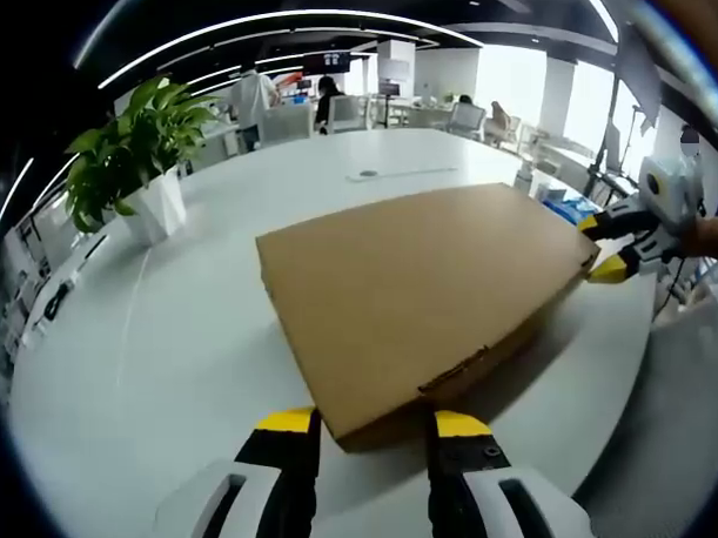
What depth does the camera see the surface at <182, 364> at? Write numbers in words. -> twenty centimetres
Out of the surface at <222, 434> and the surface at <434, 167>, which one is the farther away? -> the surface at <434, 167>
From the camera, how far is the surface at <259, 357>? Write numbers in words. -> twenty centimetres
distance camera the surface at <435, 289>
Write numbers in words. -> thirteen centimetres
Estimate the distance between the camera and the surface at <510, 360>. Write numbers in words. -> nineteen centimetres
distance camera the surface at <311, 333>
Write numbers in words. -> eleven centimetres
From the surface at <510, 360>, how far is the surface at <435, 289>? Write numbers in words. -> thirteen centimetres
